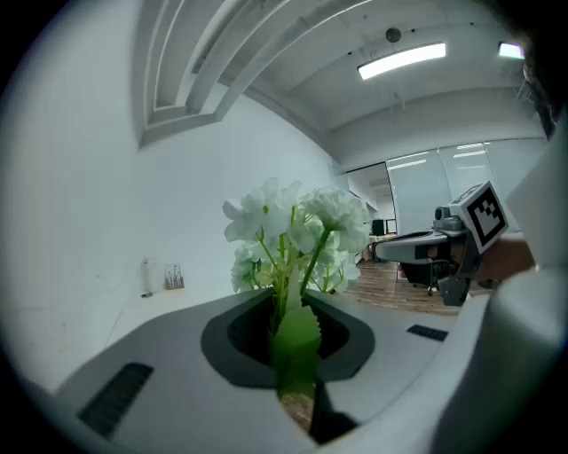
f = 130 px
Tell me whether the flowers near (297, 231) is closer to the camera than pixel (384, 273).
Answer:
Yes.
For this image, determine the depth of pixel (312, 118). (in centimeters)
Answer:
216.9 cm.
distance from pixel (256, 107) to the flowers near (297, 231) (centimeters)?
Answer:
169.3 cm.
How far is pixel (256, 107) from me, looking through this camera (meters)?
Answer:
1.159 m.
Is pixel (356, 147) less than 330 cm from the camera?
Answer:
Yes.
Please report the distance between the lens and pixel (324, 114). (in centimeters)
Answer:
229.1 cm.
